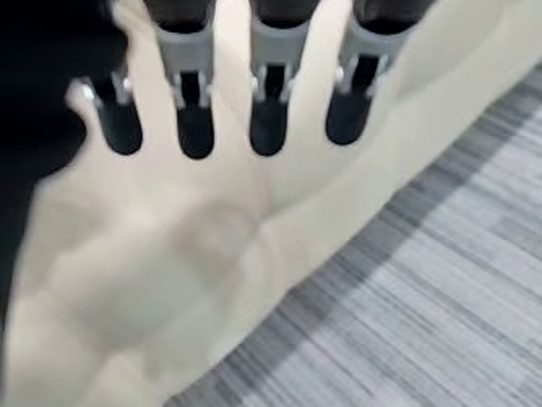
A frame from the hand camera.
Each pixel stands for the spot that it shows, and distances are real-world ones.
**Question:** Can you measure point (197, 114) to point (498, 140)?
**Answer:** 639mm

**Question:** Can you measure point (278, 266) to point (218, 342)?
**Answer:** 100mm

**Question:** Can you measure point (369, 383) to point (198, 127)?
**Answer:** 463mm

**Question:** Let me know whether point (218, 342) is farther from the camera than 1000mm. True or false?
**Answer:** false

